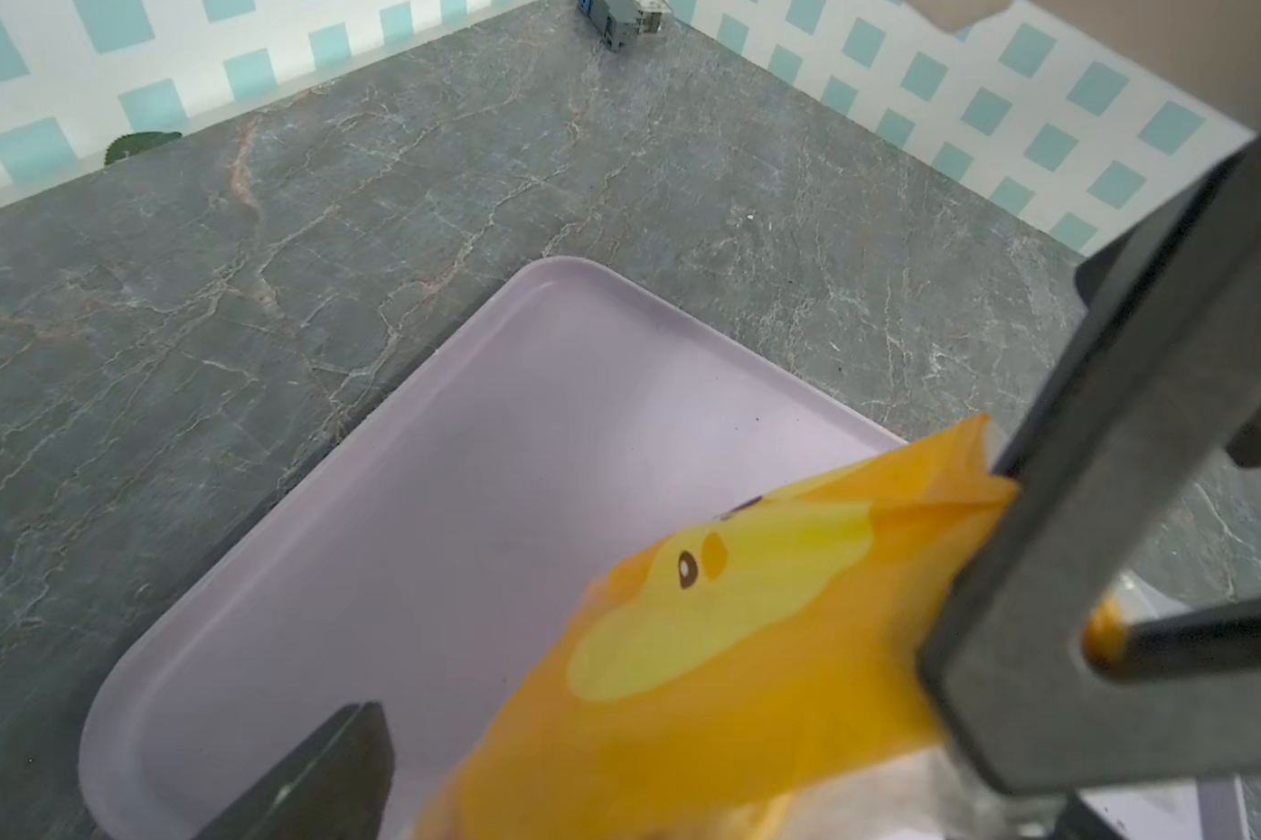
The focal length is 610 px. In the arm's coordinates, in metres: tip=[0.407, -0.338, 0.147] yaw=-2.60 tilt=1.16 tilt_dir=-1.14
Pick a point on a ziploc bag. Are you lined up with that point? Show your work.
Ziploc bag: pixel (716, 741)
Where the gripper would land if it went straight down: (656, 741)
Offset right in the picture ≈ 0.004 m
Offset up in the picture ≈ -0.003 m
Picture right, in the arm's axes = (cos(yaw), sin(yaw)) = (cos(-2.60), sin(-2.60)) = (-0.857, -0.516)
Picture up, in the arm's axes = (-sin(yaw), cos(yaw)) = (0.516, -0.857)
Move = offset right * picture right + offset up * picture up = 0.004 * (-0.857, -0.516) + (-0.003) * (0.516, -0.857) = (-0.005, 0.001) m
Target = tip + move = (0.407, -0.338) + (-0.005, 0.001) = (0.402, -0.337) m
Length of the move = sqrt((-0.005)^2 + 0.001^2) = 0.005 m
Lined up (within 0.02 m)? 0.005 < 0.02, so yes
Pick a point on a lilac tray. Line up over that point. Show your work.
Lilac tray: pixel (589, 421)
Where the gripper would land if it went straight down: (656, 741)
Offset right in the picture ≈ 0.001 m
Offset up in the picture ≈ 0.150 m
Picture right, in the arm's axes = (cos(yaw), sin(yaw)) = (cos(-2.60), sin(-2.60)) = (-0.857, -0.516)
Picture up, in the arm's axes = (-sin(yaw), cos(yaw)) = (0.516, -0.857)
Move = offset right * picture right + offset up * picture up = 0.001 * (-0.857, -0.516) + 0.150 * (0.516, -0.857) = (0.077, -0.129) m
Target = tip + move = (0.407, -0.338) + (0.077, -0.129) = (0.484, -0.467) m
Length of the move = sqrt(0.077^2 + (-0.129)^2) = 0.150 m
Lined up to begin with (within 0.02 m)? 0.150 >= 0.02, so no
